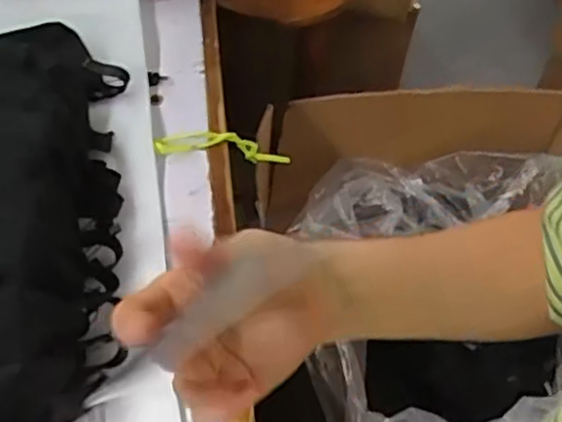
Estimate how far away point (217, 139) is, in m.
0.650
